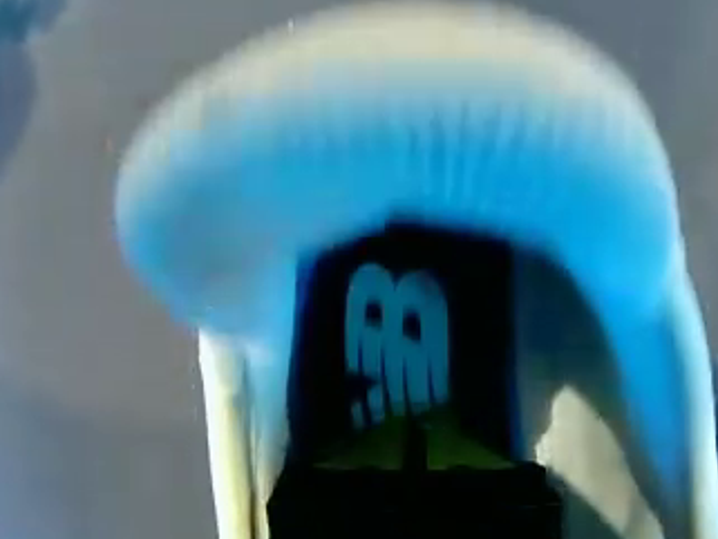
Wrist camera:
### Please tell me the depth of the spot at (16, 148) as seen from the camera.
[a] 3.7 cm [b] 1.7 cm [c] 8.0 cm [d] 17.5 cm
d

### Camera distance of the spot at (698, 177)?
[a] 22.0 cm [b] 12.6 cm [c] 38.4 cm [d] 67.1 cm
b

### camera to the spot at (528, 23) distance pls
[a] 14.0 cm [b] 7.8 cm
a

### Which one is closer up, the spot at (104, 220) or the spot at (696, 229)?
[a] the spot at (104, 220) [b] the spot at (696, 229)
b

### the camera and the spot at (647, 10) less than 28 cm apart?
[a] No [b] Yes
b

